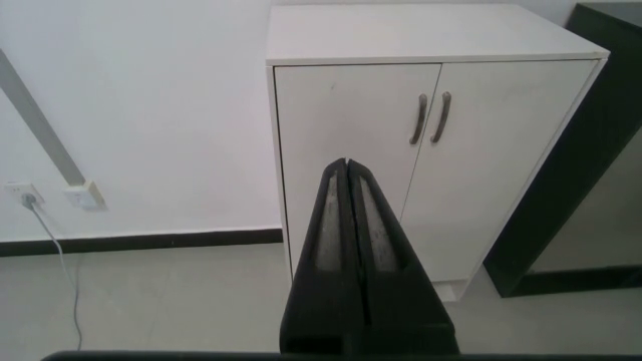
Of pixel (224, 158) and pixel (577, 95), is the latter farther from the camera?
no

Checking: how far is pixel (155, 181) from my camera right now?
881 mm

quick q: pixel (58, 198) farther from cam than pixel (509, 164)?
yes

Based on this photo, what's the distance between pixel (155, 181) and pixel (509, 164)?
842 mm

